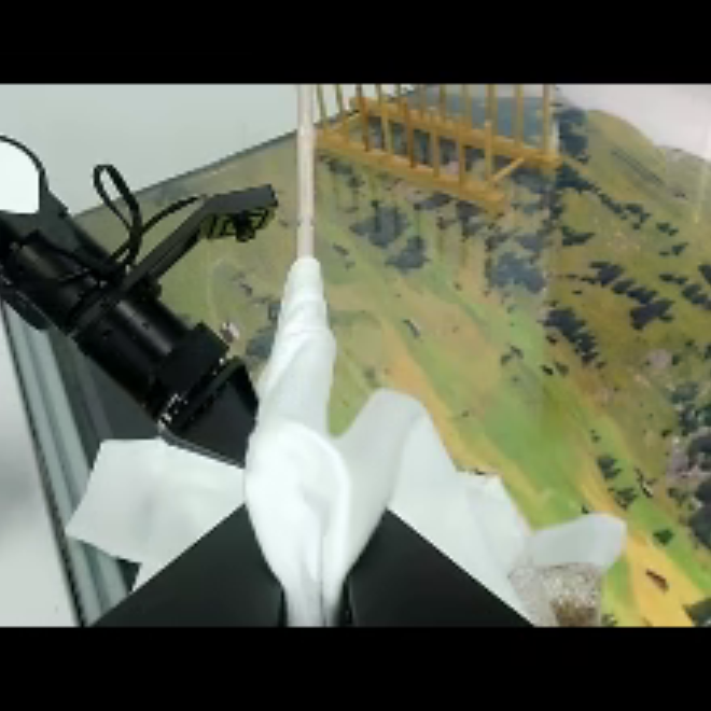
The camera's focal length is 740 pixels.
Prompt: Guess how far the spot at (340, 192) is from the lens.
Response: approximately 95.7 centimetres

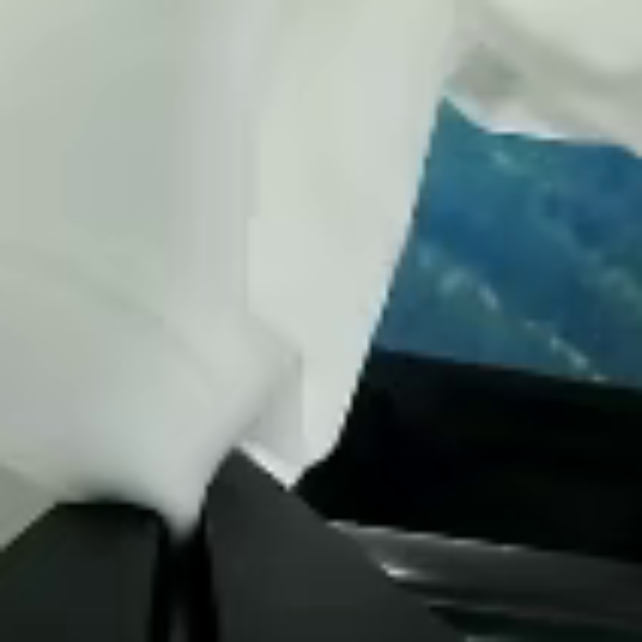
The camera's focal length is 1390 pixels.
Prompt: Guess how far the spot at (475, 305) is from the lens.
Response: approximately 30.0 centimetres

